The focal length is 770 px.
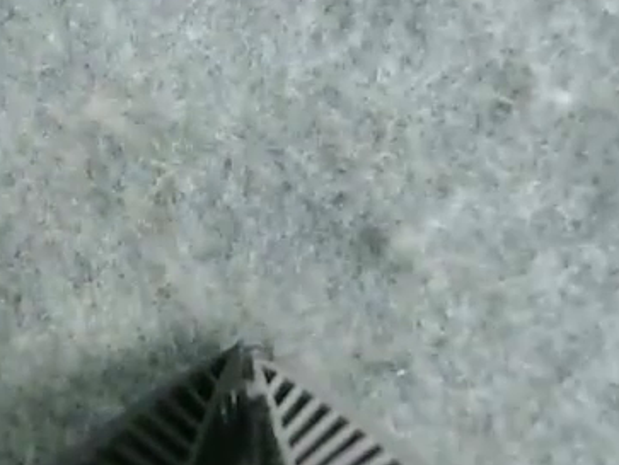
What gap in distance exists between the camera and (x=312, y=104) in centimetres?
14.1

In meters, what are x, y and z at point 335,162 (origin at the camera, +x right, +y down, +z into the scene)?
(0.005, -0.013, 0.139)

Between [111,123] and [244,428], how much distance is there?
0.065m

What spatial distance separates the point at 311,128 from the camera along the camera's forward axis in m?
0.141

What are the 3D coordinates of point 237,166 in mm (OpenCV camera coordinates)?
(-13, -12, 142)

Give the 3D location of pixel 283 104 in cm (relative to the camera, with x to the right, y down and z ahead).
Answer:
(-0.5, -2.4, 14.2)

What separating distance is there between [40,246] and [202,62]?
0.047 m

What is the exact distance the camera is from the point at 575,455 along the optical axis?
0.420 feet

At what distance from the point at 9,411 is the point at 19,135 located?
2.10 inches

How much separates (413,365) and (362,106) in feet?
0.154

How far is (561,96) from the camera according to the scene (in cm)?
13.5

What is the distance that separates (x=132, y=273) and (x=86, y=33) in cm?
4.8

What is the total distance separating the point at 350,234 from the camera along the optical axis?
138mm

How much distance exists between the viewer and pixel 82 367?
5.63 inches

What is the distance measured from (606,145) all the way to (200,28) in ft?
0.250

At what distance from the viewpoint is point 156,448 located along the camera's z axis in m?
0.103

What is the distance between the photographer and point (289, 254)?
0.139m

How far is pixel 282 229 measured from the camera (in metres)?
0.140
